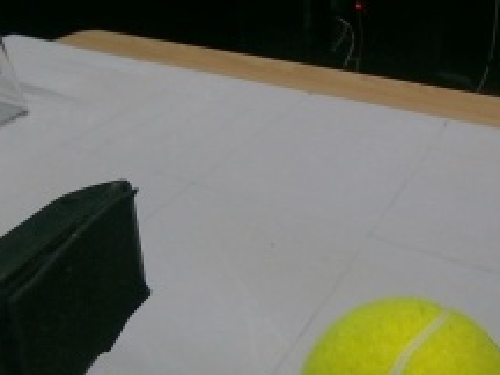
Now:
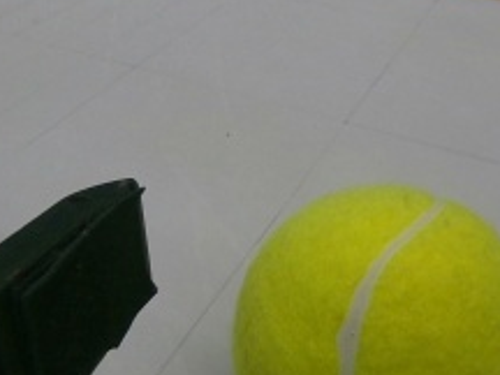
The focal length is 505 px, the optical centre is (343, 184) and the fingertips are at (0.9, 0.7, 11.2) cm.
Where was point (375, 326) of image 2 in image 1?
out of view
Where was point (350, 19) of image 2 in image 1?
[371, 144]
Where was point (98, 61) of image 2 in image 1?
[162, 177]
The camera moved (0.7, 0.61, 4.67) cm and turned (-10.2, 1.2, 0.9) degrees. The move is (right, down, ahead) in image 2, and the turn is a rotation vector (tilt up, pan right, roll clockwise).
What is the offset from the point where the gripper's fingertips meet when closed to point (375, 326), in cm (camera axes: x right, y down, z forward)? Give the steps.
In image 1: out of view, so can't triangulate
Depth by eye ≈ 8.2 cm
Right of the camera = (x - centre x) * depth / focal length = (375 - 343) * 8.2 / 505 = 0.5 cm
Down from the camera = (y - centre y) * depth / focal length = (326 - 184) * 8.2 / 505 = 2.3 cm
From the fingertips = (right, down, depth) - fingertips = (0.5, 2.3, 8.2) - (0.9, 0.7, 11.2) = (-0.4, 1.6, -3.0) cm
Is that point where the fingertips would close? maybe
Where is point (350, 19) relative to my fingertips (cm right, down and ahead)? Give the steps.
In image 1: (371, 144)
Lens distortion: small
Without the rotation = (371, 144) rotated by (10.2, -1.2, -0.9) degrees = (360, 51)
Parallax in y = 51 - 19 = 32 px
Pixels from centre = 51 - 184 = -133 px
Depth = (focal length * move down - pixels from centre * move ahead) / parallax = (505 * 0.61 - (-133) * 4.67) / 32 = (308.05 - (-621.11)) / 32 = 929.16 / 32 = 29.0 cm
Right of the camera = (x - centre x) * depth / focal length = (350 - 343) * 29.0 / 505 = 0.4 cm
Down from the camera = (y - centre y) * depth / focal length = (19 - 184) * 29.0 / 505 = -9.5 cm
From the fingertips = (right, down, depth) - fingertips = (0.4, -9.5, 29.0) - (0.9, 0.7, 11.2) = (-0.5, -10.2, 17.8) cm
Is that point where the fingertips would close? no
